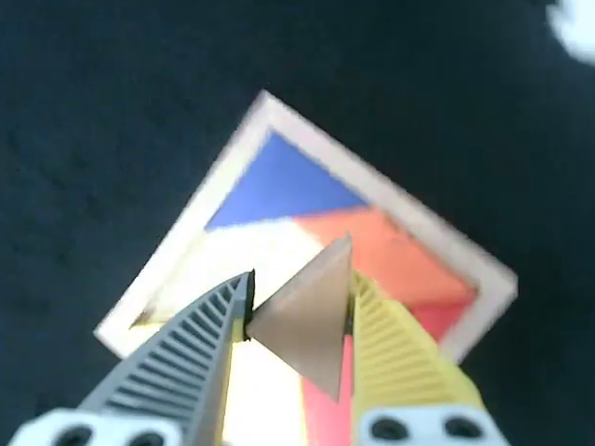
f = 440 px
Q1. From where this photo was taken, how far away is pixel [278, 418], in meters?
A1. 0.181 m.

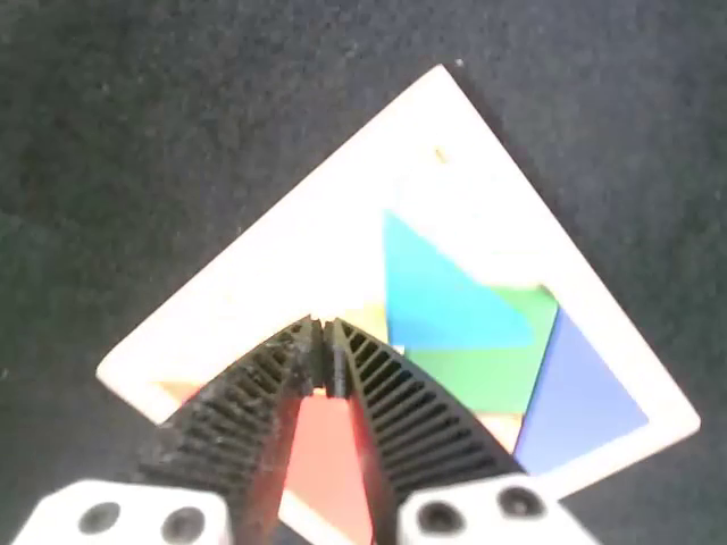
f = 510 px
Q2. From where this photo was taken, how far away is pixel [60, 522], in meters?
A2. 0.070 m.

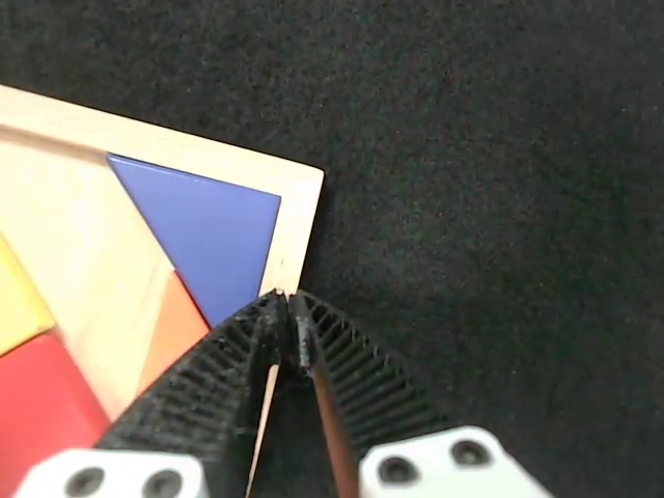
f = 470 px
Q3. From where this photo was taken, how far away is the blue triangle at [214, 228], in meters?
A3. 0.135 m.

